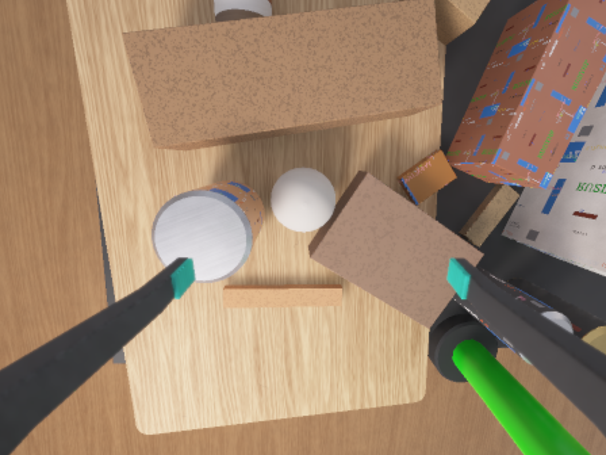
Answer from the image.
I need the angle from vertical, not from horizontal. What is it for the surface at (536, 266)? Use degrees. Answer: 90
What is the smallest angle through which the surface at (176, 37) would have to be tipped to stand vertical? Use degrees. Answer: 90
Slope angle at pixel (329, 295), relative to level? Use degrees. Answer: 2
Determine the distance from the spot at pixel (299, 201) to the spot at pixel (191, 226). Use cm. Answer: 9.3
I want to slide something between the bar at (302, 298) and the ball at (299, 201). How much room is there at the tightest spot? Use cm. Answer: 7.8
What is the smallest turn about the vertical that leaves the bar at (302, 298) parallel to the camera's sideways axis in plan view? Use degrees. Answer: 2
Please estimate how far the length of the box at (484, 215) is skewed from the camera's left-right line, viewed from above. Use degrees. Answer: 55
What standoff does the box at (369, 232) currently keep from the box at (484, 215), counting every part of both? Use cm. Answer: 0.8
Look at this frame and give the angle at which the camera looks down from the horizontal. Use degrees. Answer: 77
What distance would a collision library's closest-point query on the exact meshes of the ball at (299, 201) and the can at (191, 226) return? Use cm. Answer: 1.2
